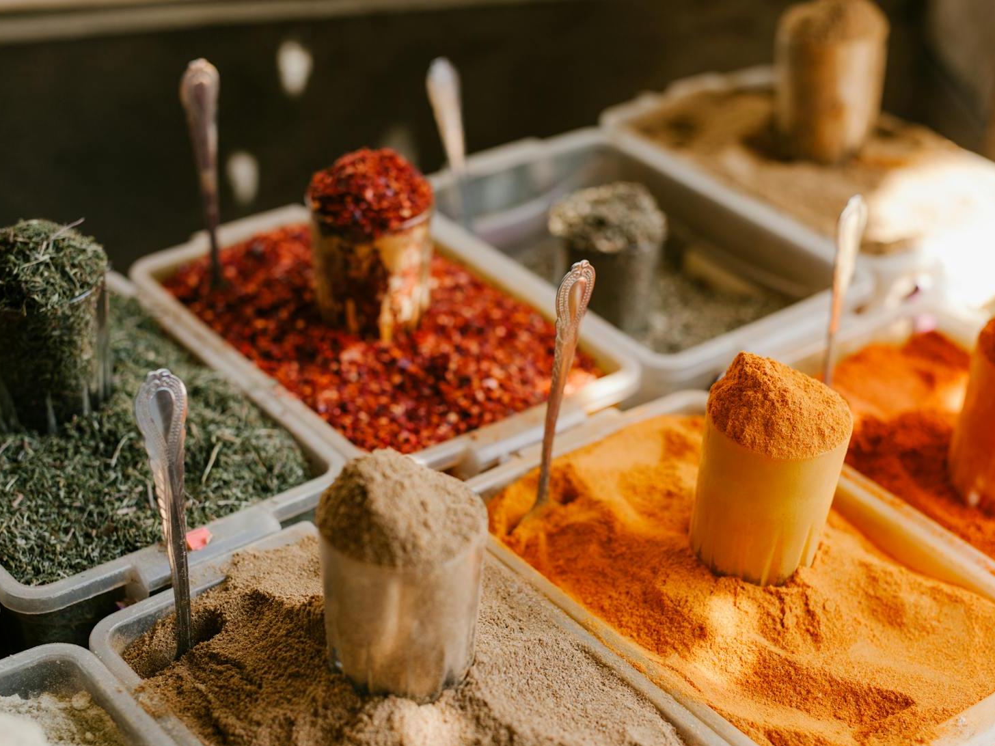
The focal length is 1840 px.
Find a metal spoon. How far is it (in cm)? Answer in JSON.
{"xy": [169, 479], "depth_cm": 82.4}
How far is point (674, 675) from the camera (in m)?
0.86
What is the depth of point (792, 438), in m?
0.86
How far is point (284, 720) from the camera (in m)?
0.82
